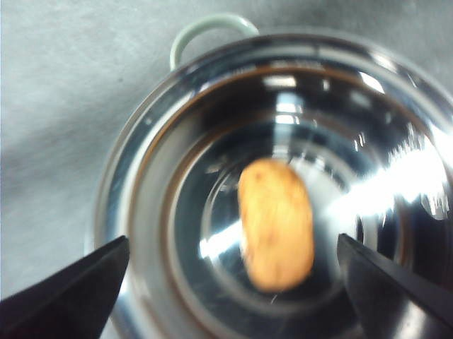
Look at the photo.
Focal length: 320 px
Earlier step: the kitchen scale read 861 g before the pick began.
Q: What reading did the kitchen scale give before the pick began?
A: 861 g
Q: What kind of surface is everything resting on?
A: A plain grey surface
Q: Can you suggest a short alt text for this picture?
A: Orange-brown item inside a shiny metal pot
Q: What is the real-world size of the orange-brown potato at x=276, y=224 at its longest (centimeters)? Tell me briefly.
A: Somewhere around 9 cm.
Q: For a two-finger grasp, how wide is the orange-brown potato at x=276, y=224 (centimeters)? Tell me briefly.
A: roughly 5 cm
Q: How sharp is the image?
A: The image is blurry and out of focus.
